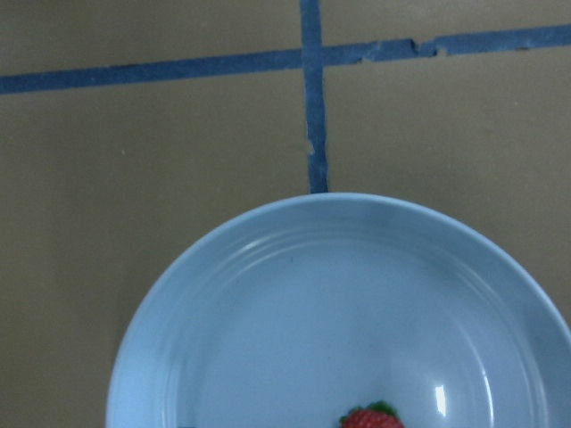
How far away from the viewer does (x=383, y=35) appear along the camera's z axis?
197mm

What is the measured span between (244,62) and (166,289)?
0.375 ft

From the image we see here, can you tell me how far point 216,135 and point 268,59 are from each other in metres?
0.045

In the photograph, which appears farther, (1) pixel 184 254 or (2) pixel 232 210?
(2) pixel 232 210

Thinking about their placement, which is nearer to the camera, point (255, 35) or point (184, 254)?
point (184, 254)

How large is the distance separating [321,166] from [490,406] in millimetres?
132

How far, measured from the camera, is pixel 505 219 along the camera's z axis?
18.8cm

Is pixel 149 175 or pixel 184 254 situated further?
pixel 149 175

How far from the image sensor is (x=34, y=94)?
8.44 inches

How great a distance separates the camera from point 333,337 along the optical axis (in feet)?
0.629

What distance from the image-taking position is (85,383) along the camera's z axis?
0.205 m

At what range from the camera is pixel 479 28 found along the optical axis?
0.193 m

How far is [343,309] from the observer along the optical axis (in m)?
0.192

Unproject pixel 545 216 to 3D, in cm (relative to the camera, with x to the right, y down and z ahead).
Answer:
(11.7, 0.2, 18.7)

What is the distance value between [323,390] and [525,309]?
3.70 inches

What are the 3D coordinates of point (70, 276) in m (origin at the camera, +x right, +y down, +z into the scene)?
(-0.110, 0.033, 0.209)

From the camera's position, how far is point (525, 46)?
0.190m

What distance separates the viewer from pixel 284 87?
201 mm

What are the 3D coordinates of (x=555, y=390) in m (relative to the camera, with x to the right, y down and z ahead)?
(0.111, 0.074, 0.169)

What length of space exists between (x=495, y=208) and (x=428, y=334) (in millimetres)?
66

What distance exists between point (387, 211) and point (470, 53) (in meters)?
0.089
